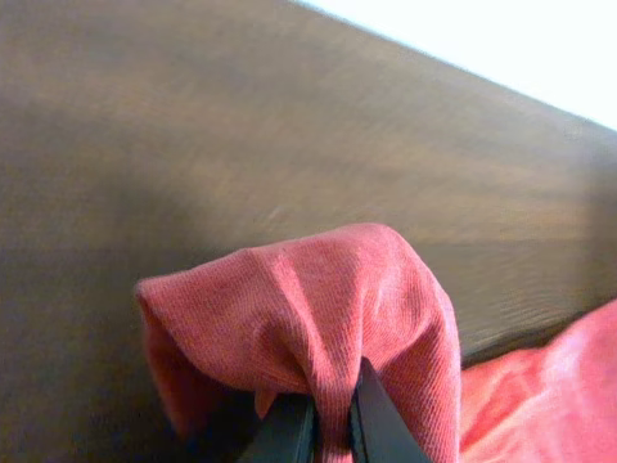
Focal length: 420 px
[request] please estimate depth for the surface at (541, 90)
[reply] The depth is 37.9 cm.
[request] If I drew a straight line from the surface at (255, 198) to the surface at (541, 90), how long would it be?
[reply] Roughly 33.9 cm.
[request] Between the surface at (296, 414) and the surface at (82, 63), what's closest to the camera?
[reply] The closer one is the surface at (296, 414).
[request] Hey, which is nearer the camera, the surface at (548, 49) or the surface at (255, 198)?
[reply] Pretty sure it's the surface at (255, 198).
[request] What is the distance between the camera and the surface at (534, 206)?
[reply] 30.7 cm from the camera.
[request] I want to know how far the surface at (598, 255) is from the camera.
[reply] Estimated at 34.1 cm.
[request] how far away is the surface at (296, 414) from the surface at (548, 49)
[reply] Estimated: 36.8 cm.
